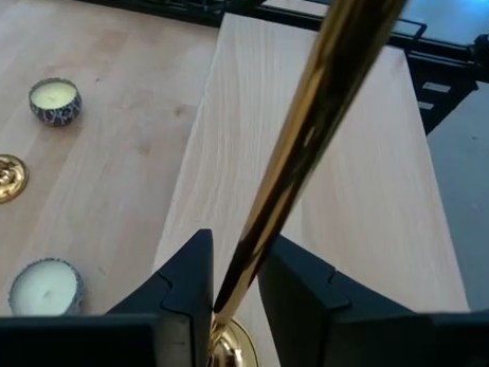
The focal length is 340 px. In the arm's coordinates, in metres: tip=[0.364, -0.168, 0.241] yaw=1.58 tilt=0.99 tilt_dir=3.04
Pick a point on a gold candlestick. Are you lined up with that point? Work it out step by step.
Gold candlestick: at (303, 145)
Spot straight below the gripper: (166, 361)
Offset right in the picture ≈ -0.003 m
Offset up in the picture ≈ -0.012 m (as if seen from straight overhead; perspective puts the point's pixel above the landing spot)
Picture right, in the arm's axes = (cos(yaw), sin(yaw)) = (cos(1.58), sin(1.58)) = (-0.009, 1.000)
Picture up, in the arm's axes = (-sin(yaw), cos(yaw)) = (-1.000, -0.009)
Move = offset right × picture right + offset up × picture up = -0.003 × (-0.009, 1.000) + (-0.012) × (-1.000, -0.009) = (0.012, -0.003) m
Goal = tip + move = (0.364, -0.168) + (0.012, -0.003) = (0.376, -0.171) m
Length of the move = √(0.012² + (-0.003)²) = 0.012 m
Lined up (within 0.02 m)? 0.012 < 0.02, so yes
